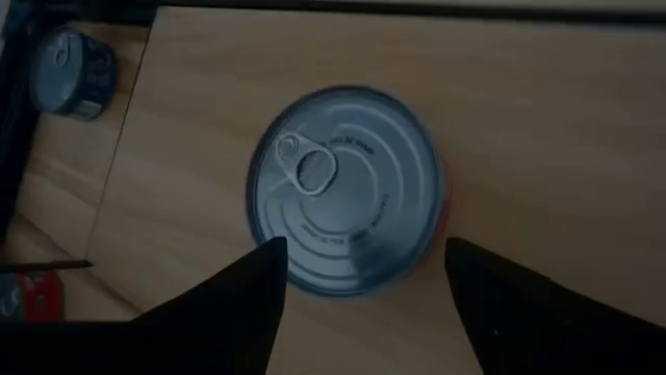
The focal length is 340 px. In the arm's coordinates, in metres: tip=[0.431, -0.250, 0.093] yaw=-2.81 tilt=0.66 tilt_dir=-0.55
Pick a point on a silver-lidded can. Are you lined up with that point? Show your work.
Silver-lidded can: pixel (348, 186)
Where the gripper would land, going straight down: (386, 246)
Gap right in the picture ≈ -0.015 m
Gap up in the picture ≈ 0.023 m
Picture right, in the arm's axes = (cos(yaw), sin(yaw)) = (cos(-2.81), sin(-2.81)) = (-0.946, -0.326)
Picture up, in the arm's axes = (-sin(yaw), cos(yaw)) = (0.326, -0.946)
Move = gap right × picture right + gap up × picture up = -0.015 × (-0.946, -0.326) + 0.023 × (0.326, -0.946) = (0.022, -0.017) m
Goal = tip + move = (0.431, -0.250) + (0.022, -0.017) = (0.453, -0.267) m
Length of the move = √(0.022² + (-0.017)²) = 0.028 m
Lined up (within 0.02 m)? 0.028 ≥ 0.02, so no
